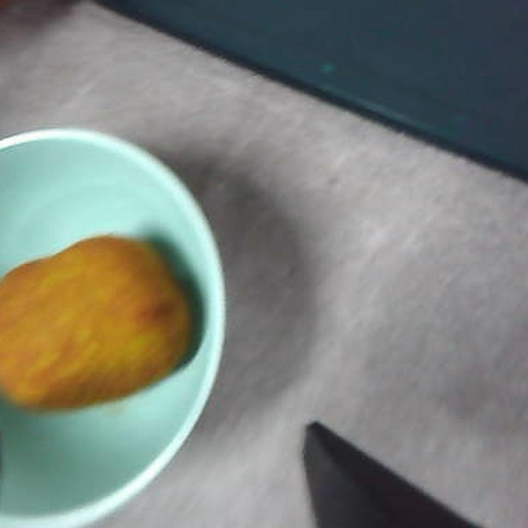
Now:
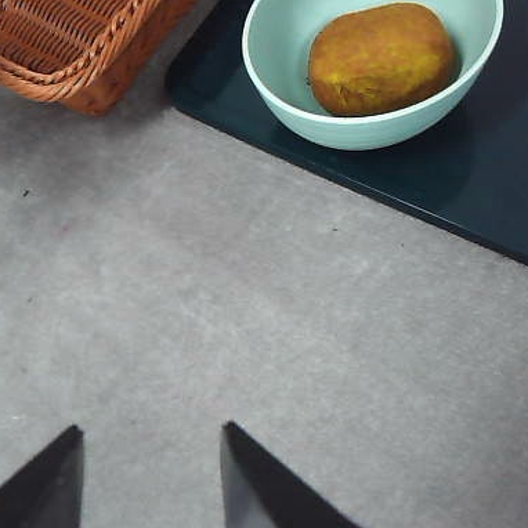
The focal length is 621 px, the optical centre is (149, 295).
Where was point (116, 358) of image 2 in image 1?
hidden
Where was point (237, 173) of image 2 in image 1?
[185, 98]
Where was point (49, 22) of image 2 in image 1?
out of view
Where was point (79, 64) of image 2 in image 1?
out of view
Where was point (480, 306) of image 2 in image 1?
out of view
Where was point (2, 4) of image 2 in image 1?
out of view
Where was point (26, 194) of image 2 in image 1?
out of view
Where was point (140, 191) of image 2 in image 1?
hidden
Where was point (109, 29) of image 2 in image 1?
out of view
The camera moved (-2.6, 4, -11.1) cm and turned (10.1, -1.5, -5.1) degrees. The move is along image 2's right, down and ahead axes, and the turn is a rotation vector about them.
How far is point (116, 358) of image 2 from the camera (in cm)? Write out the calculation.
Same point in image 1: hidden, so can't triangulate
Estimated depth ≈ 34.4 cm
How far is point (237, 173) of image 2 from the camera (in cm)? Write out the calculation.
Same point in image 1: (185, 98)
Lens distortion: small
Corrected for the turn = (185, 98) rotated by (-10.1, 1.5, 5.1) degrees = (212, 217)
Parallax in y = 217 − 173 = 44 px
Pixels from centre = 217 − 295 = -78 px
Depth = (focal length × move down − pixels from centre × move ahead) / parallax = (621 × 4 − (-78) × (-11.1)) / 44 = (2484 − 865.8) / 44 = 1618.2 / 44 = 36.8 cm
